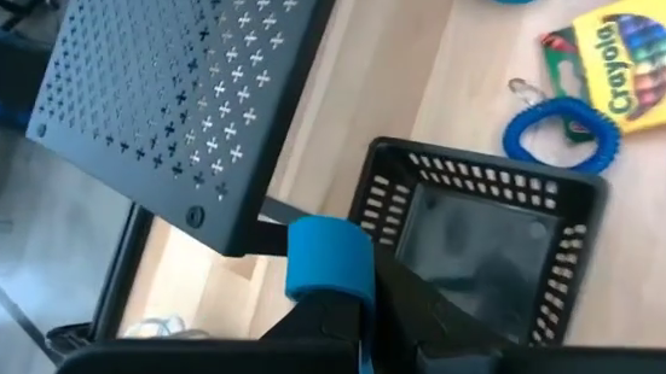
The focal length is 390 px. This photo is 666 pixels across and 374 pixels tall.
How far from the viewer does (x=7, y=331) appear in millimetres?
2212

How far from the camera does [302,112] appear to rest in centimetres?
31.9

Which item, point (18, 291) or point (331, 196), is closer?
point (331, 196)

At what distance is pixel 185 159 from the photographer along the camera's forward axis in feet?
0.564

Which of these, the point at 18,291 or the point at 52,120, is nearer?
the point at 52,120

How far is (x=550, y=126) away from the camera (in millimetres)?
227

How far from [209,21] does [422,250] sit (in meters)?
0.179

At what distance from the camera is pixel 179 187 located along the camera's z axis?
0.171 m

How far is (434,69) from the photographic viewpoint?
0.269 m

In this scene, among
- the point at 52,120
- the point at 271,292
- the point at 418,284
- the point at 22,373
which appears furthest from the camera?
the point at 22,373

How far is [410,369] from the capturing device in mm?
63

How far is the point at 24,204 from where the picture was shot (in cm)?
237.7

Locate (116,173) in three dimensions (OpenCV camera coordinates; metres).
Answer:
(-0.111, -0.007, 0.196)

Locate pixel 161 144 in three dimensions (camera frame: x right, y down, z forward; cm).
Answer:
(-8.1, -2.0, 18.2)

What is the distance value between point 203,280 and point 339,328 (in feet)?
1.014

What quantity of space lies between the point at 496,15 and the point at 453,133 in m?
0.080

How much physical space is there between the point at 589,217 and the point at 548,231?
0.046 metres
